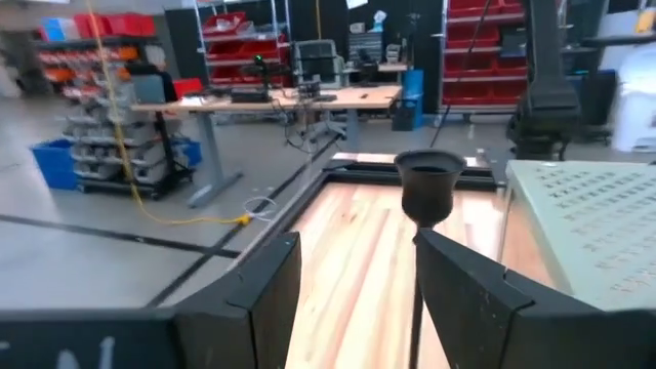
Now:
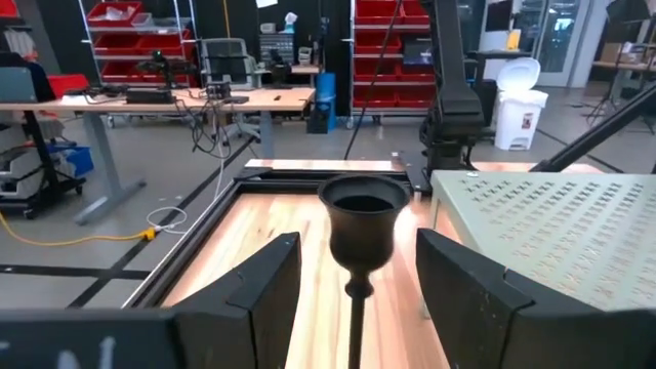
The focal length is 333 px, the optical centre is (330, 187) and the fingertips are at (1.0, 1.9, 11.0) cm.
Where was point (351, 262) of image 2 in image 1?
[416, 218]
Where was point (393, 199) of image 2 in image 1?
[451, 168]
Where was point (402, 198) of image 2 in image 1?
[459, 167]
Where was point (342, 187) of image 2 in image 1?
[411, 160]
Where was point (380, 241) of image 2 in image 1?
[437, 200]
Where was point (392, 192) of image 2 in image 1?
[451, 163]
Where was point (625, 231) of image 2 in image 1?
out of view
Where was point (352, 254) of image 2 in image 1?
[417, 211]
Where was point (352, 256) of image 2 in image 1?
[416, 215]
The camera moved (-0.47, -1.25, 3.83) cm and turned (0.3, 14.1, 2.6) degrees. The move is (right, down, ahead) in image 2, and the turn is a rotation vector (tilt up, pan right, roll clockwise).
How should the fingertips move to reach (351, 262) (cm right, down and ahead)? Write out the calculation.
Match in image 1: (416, 218)
Lens distortion: small
Corrected for the turn = (416, 218) rotated by (-0.3, -14.1, -2.6) degrees = (334, 217)
Disparity in y = 217 − 262 = -45 px
Pixels from centre = 217 − 187 = 30 px
Depth = (focal length × move down − pixels from centre × move ahead) / disparity = (333 × (-1.25) − 30 × 3.83) / (-45) = (-416.25 − 114.9) / (-45) = -531.15 / (-45) = 11.8 cm
Right of the camera = (x − centre x) × depth / focal length = (351 − 330) × 11.8 / 333 = 0.7 cm
Down from the camera = (y − centre y) × depth / focal length = (262 − 187) × 11.8 / 333 = 2.7 cm
From the fingertips = (right, down, depth) − fingertips = (0.7, 2.7, 11.8) − (1.0, 1.9, 11.0) = (-0.3, 0.8, 0.8) cm
Between the fingers? maybe
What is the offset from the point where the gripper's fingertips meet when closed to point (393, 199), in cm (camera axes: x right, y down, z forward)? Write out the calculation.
Match in image 1: (451, 168)
Lens distortion: small
Corrected for the turn = (451, 168) rotated by (-0.3, -14.1, -2.6) degrees = (363, 167)
Disparity in y = 167 − 199 = -32 px
Pixels from centre = 167 − 187 = -20 px
Depth = (focal length × move down − pixels from centre × move ahead) / disparity = (333 × (-1.25) − (-20) × 3.83) / (-32) = (-416.25 − (-76.6)) / (-32) = -339.65 / (-32) = 10.6 cm
Right of the camera = (x − centre x) × depth / focal length = (393 − 330) × 10.6 / 333 = 2.0 cm
Down from the camera = (y − centre y) × depth / focal length = (199 − 187) × 10.6 / 333 = 0.4 cm
From the fingertips = (right, down, depth) − fingertips = (2.0, 0.4, 10.6) − (1.0, 1.9, 11.0) = (1.0, -1.5, -0.4) cm
Between the fingers? maybe
